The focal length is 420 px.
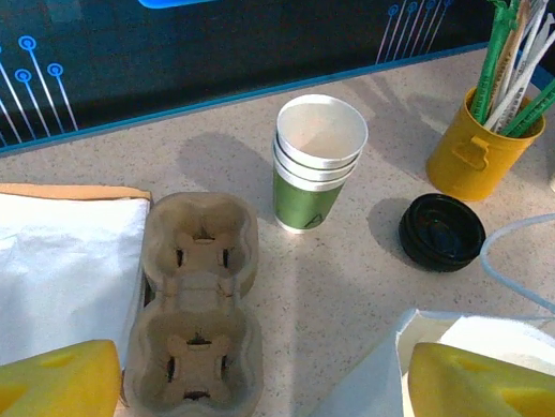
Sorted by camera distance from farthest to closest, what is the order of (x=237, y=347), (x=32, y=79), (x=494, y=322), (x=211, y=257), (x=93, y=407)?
(x=32, y=79) > (x=211, y=257) > (x=237, y=347) > (x=494, y=322) > (x=93, y=407)

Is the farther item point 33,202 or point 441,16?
point 441,16

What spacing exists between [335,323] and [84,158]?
0.373 m

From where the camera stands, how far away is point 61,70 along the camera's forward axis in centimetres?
49.8

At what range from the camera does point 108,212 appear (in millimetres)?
438

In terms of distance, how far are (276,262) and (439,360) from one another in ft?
1.287

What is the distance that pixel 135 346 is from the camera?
0.319 metres

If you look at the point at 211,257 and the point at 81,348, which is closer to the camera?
the point at 81,348

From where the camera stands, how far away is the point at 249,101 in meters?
0.627

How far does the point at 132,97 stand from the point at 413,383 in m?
0.566

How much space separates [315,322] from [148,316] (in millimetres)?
178

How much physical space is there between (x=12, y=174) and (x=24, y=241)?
0.138 meters

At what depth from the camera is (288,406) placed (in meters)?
0.382

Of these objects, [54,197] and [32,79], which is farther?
[32,79]

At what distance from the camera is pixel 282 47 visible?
62.3 cm

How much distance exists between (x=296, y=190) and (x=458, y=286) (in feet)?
0.725

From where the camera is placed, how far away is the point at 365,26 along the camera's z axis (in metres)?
0.661

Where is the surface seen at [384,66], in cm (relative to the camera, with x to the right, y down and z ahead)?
(18.3, -24.3, 72.7)

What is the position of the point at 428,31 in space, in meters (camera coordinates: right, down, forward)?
(0.259, -0.305, 0.730)

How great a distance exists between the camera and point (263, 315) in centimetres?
43.1

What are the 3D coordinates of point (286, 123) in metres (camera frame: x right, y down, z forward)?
(0.008, -0.083, 0.412)

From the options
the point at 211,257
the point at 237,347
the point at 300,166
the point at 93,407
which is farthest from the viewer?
the point at 211,257

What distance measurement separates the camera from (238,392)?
32.9cm
